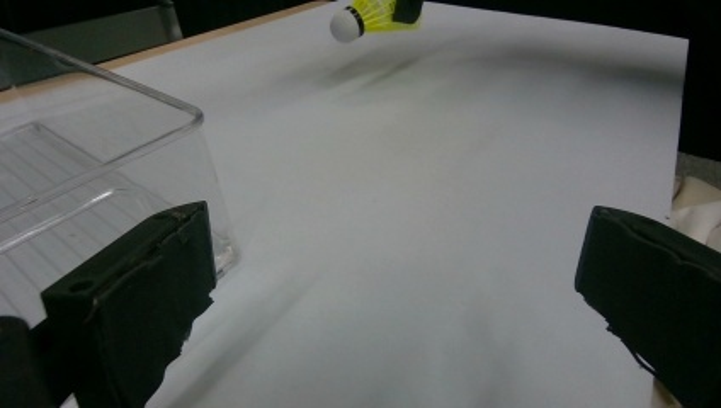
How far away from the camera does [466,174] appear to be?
0.807 ft

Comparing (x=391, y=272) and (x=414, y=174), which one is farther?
(x=414, y=174)

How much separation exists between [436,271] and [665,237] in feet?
0.387

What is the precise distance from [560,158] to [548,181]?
32 millimetres

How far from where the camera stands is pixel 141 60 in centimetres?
41.8

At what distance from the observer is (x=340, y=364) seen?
0.483 ft

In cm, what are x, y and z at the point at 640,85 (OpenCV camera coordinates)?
(27.5, -11.7, 36.0)

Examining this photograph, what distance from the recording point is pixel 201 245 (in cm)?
8.3

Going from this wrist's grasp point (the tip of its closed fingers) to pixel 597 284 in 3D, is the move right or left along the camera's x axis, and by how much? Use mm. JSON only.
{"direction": "right", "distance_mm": 44}

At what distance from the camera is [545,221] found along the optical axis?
0.212m

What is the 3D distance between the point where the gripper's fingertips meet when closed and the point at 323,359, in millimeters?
70

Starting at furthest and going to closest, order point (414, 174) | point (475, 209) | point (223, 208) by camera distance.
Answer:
point (414, 174), point (475, 209), point (223, 208)

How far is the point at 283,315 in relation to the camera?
0.538 ft

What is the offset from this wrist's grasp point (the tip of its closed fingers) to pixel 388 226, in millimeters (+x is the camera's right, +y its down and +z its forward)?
(6, 5, 94)

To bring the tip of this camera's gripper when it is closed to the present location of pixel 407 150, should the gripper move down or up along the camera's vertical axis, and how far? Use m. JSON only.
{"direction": "up", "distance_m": 0.046}

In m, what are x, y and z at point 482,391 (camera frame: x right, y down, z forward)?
(0.046, 0.072, 0.140)

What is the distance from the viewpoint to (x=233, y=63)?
1.326ft

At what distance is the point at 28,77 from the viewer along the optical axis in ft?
0.821

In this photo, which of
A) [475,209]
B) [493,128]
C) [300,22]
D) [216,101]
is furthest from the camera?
[300,22]

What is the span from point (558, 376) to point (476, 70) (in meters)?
0.321

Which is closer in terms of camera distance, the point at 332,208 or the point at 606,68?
the point at 332,208

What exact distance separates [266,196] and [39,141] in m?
0.195

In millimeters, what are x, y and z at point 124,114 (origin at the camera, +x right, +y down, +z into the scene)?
(-117, -45, 183)

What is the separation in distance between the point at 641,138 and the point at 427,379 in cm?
26.6

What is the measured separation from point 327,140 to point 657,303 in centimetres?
23.3

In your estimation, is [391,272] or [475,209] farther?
[475,209]

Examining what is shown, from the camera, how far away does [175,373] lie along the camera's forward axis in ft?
0.471
